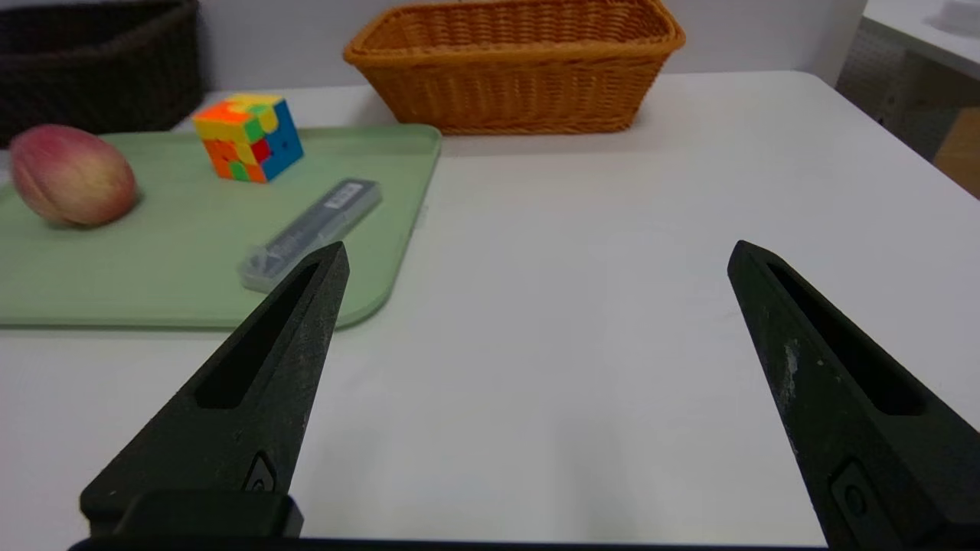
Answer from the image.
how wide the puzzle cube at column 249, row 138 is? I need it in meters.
0.076 m
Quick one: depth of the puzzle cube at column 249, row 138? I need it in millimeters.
400 mm
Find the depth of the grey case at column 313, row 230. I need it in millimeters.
338 mm
